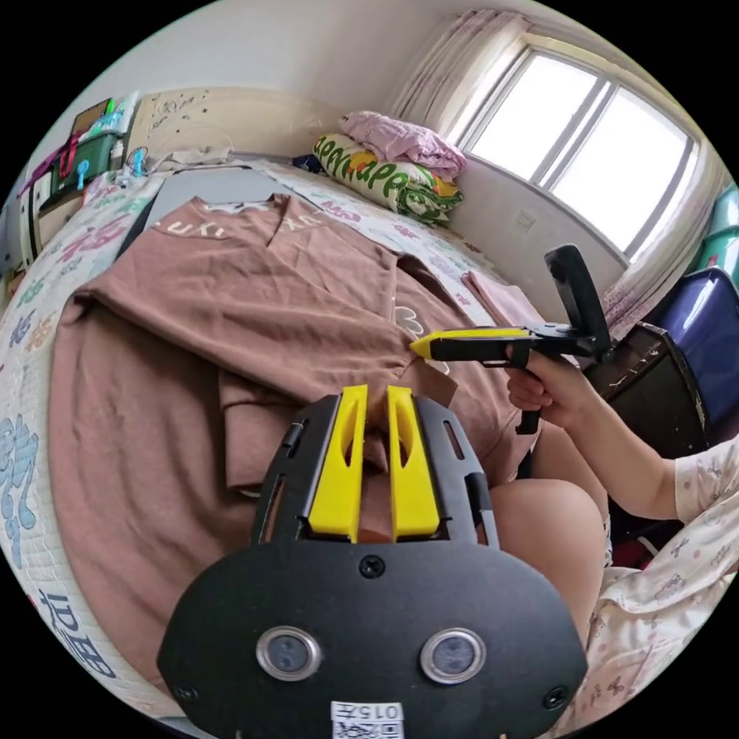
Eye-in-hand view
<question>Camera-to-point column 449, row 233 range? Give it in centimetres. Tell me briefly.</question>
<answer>Point column 449, row 233 sits about 173.5 centimeters away.</answer>
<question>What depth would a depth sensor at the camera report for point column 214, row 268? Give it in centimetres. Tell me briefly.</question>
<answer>Depth: 34.4 centimeters.</answer>
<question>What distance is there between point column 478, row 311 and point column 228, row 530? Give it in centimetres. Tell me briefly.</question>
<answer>It comes to 85.2 centimeters.</answer>
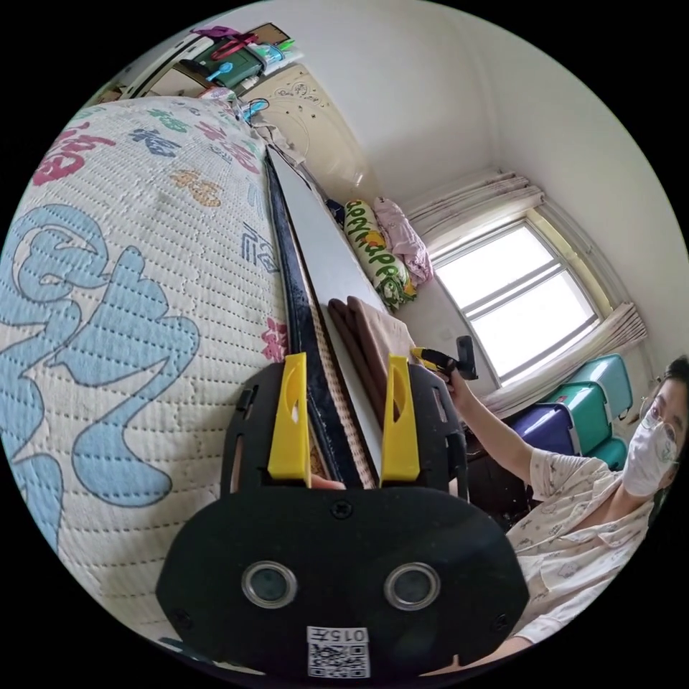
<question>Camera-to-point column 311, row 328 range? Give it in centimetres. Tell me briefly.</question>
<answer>Point column 311, row 328 sits about 27.7 centimeters away.</answer>
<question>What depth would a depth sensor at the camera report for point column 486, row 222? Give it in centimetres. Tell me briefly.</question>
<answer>Depth: 210.3 centimeters.</answer>
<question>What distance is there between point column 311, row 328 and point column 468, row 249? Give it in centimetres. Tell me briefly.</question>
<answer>It comes to 320.0 centimeters.</answer>
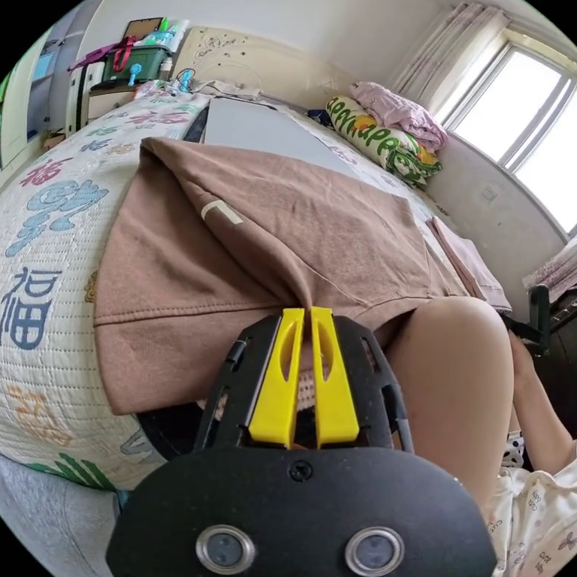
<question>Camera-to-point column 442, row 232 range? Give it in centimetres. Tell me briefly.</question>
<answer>Point column 442, row 232 sits about 86.7 centimeters away.</answer>
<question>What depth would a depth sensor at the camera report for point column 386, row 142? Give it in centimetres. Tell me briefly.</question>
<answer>Depth: 142.1 centimeters.</answer>
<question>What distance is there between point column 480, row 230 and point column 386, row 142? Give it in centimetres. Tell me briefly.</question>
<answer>It comes to 115.0 centimeters.</answer>
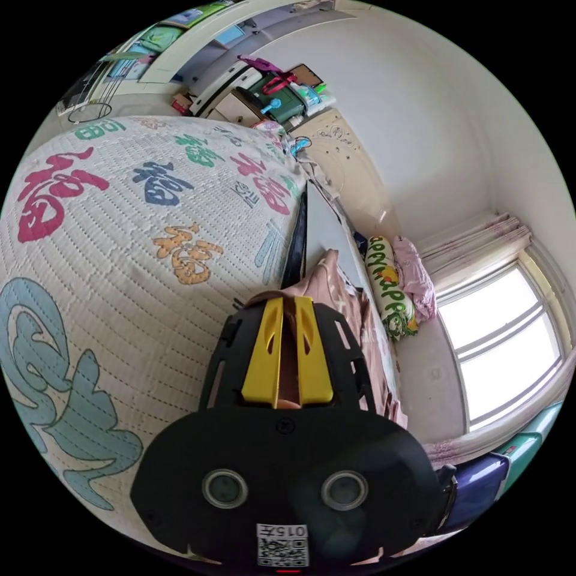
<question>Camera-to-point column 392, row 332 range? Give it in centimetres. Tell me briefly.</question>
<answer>Point column 392, row 332 sits about 179.2 centimeters away.</answer>
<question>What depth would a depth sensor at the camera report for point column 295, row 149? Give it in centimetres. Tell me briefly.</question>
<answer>Depth: 137.3 centimeters.</answer>
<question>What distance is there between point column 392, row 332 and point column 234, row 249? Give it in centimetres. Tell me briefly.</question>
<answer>It comes to 210.0 centimeters.</answer>
